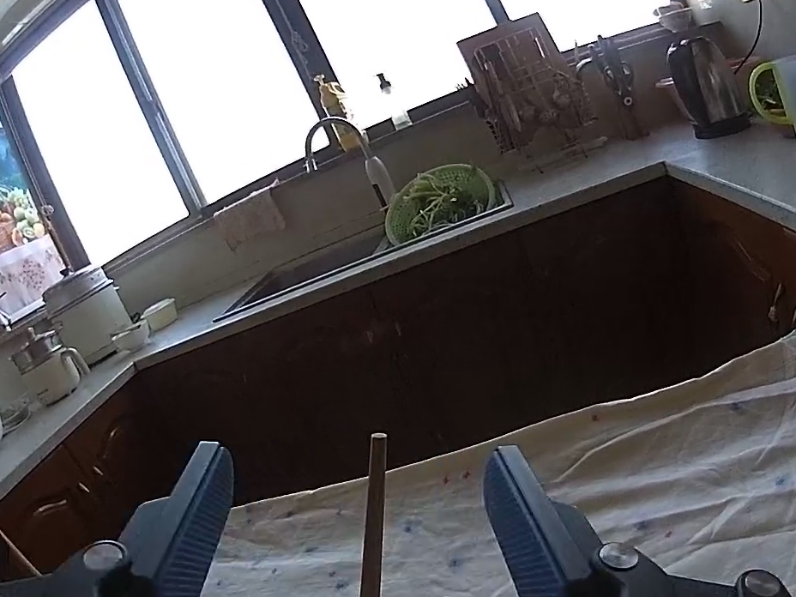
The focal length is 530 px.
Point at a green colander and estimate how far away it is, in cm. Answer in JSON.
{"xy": [443, 197], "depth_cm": 132.9}
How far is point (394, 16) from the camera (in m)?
1.59
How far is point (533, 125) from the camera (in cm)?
130.0
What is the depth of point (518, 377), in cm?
118.1
